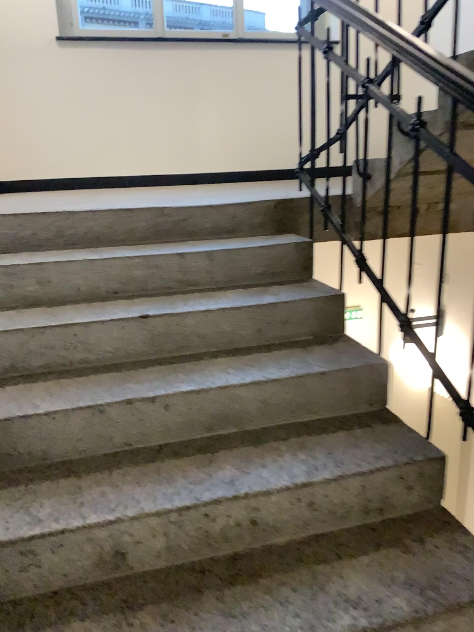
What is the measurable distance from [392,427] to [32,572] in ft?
3.30

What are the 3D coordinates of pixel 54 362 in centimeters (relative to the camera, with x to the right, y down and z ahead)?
(-57, 17, 165)

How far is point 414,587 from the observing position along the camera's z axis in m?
1.13

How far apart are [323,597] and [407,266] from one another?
1.09 meters

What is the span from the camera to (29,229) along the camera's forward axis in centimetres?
213

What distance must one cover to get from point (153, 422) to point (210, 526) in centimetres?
34

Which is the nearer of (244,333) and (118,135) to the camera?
(244,333)

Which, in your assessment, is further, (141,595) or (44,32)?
(44,32)

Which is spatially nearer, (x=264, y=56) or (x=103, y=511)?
(x=103, y=511)

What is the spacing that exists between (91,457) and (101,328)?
43cm

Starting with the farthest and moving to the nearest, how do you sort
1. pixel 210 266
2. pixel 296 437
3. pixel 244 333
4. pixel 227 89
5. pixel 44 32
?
1. pixel 227 89
2. pixel 44 32
3. pixel 210 266
4. pixel 244 333
5. pixel 296 437

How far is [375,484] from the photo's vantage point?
136cm

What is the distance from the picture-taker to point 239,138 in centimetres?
439

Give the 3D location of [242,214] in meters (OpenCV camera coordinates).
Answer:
(0.03, -0.41, 2.30)

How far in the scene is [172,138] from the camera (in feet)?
14.0

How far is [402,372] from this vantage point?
4.48 m

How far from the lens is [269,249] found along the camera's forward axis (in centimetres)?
208

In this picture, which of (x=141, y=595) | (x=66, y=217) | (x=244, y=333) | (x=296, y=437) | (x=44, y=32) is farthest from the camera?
(x=44, y=32)

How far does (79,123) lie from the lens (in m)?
4.08

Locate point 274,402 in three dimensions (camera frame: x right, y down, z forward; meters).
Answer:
(0.11, 0.28, 1.56)

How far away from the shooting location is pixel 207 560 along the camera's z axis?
1.24 meters

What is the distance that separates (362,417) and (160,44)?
11.6ft

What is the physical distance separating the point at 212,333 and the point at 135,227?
2.22ft
